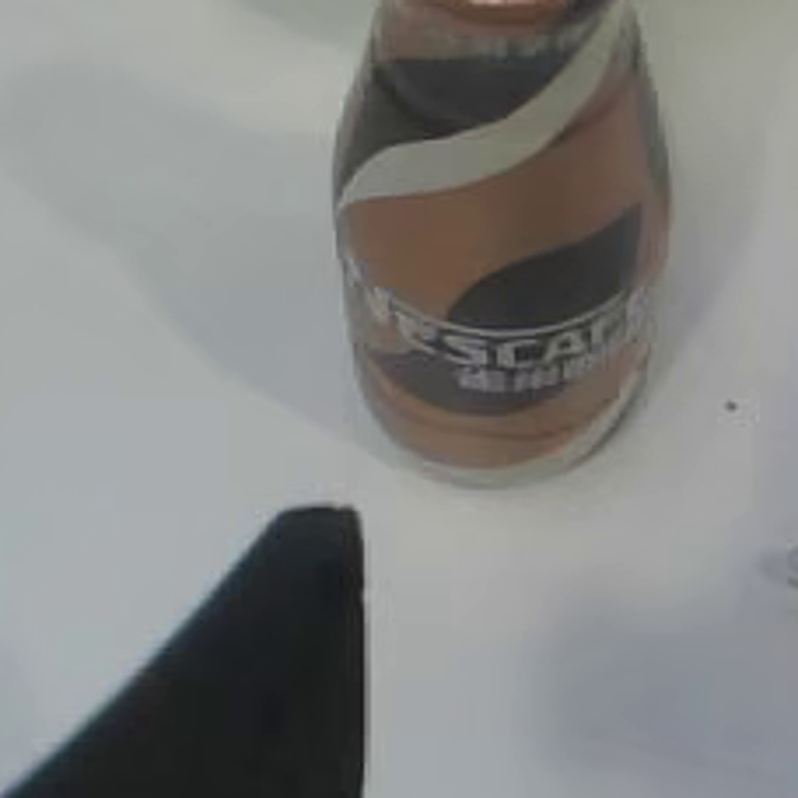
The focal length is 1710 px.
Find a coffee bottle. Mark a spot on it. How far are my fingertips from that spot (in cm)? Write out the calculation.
Where the fingertips would meet: pixel (599, 627), depth ≈ 12.0 cm
Coffee bottle: pixel (505, 194), depth ≈ 25.2 cm
Ahead = object depth − fingertip depth = 25.2 − 12.0 = 13.2 cm
Right of the fingertips ≈ -1.1 cm
Down from the fingertips ≈ -2.9 cm
Straight-line distance = √(ahead² + right² + down²) = √(13.2² + (-1.1)² + (-2.9)²) = 13.6 cm
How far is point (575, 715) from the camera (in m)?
0.310
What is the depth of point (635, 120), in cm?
25.9
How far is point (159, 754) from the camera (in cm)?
8.5
